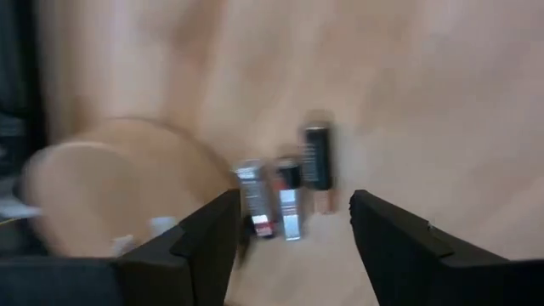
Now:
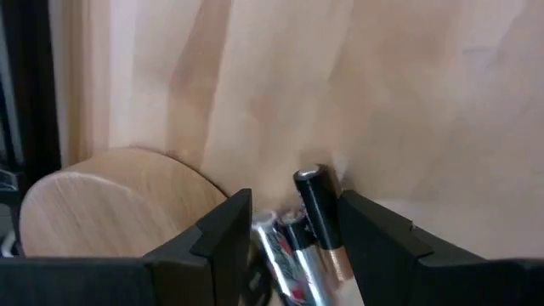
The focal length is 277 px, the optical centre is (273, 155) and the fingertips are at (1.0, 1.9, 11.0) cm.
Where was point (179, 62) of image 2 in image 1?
[181, 18]
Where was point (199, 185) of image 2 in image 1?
[195, 151]
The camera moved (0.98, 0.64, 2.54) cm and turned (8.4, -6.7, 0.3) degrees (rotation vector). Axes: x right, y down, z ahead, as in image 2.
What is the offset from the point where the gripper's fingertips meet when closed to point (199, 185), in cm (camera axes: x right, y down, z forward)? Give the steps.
In image 1: (195, 151)
Lens distortion: small
Corrected for the turn = (195, 151) rotated by (-8.4, 6.7, -0.3) degrees = (229, 192)
Shift in x = 229 - 199 = 30 px
Pixels from centre = 229 - 273 = -44 px
Depth = (focal length × move right - pixels from centre × move ahead) / shift = (277 × 0.98 - (-44) × 2.54) / 30 = (271.46 - (-111.76)) / 30 = 383.22 / 30 = 12.8 cm
Right of the camera = (x - centre x) × depth / focal length = (199 - 273) × 12.8 / 277 = -3.4 cm
Down from the camera = (y - centre y) × depth / focal length = (185 - 155) × 12.8 / 277 = 1.4 cm
From the fingertips = (right, down, depth) - fingertips = (-3.4, 1.4, 12.8) - (1.0, 1.9, 11.0) = (-4.4, -0.5, 1.8) cm
If I closed now, would that point be between the fingertips? no
